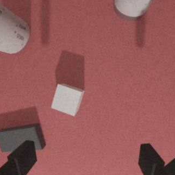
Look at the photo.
Could you check if the block seen at (67, 99) is closer to the camera than 7 cm? (yes/no)
Answer:
No
Could you check if pixel (3, 3) is closer to the camera than 50 cm? (yes/no)
Answer:
Yes
Could you check if pixel (62, 101) is closer to the camera than 20 cm? (yes/no)
Answer:
Yes
Could you check if pixel (0, 70) is closer to the camera than 8 cm? (yes/no)
Answer:
No
Could you check if pixel (88, 139) is closer to the camera than 10 cm? (yes/no)
Answer:
No
Could you check if pixel (161, 107) is closer to the camera than 9 cm? (yes/no)
Answer:
No
Quick one: depth of pixel (108, 2) (centimetres)?
Answer:
17 cm
Depth of pixel (79, 65) from the viewer (centimetres)?
Answer:
18 cm
